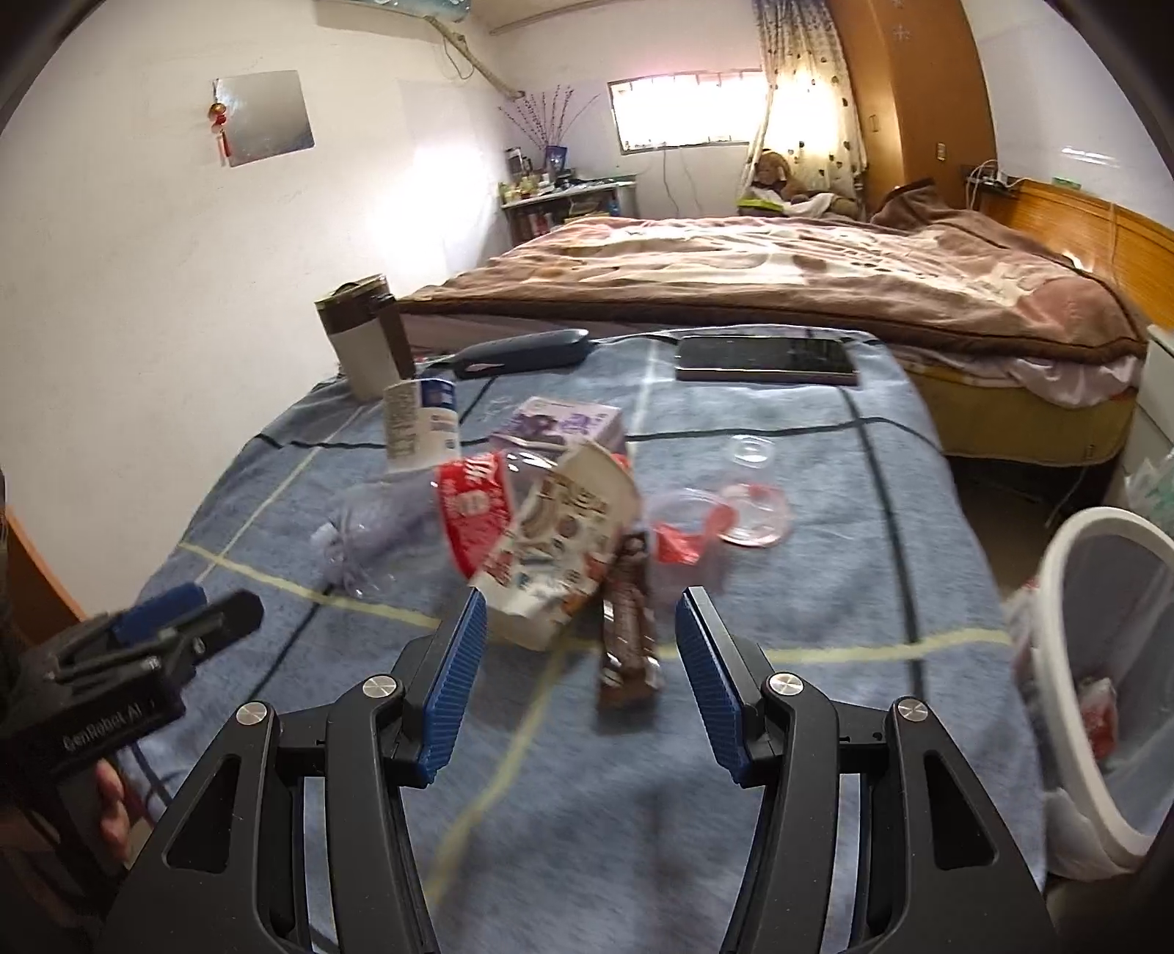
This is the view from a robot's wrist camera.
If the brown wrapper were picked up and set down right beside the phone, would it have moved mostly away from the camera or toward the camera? away from the camera
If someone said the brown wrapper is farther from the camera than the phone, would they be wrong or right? wrong
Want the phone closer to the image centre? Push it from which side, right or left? right
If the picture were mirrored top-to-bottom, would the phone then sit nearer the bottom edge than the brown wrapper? yes
